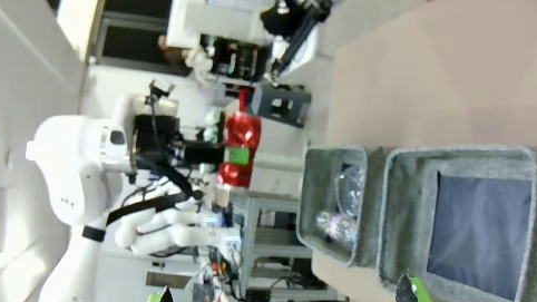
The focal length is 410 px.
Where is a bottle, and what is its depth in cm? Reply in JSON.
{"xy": [338, 225], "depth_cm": 83.8}
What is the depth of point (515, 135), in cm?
47.6
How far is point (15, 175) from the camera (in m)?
3.24
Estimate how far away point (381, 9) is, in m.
2.55
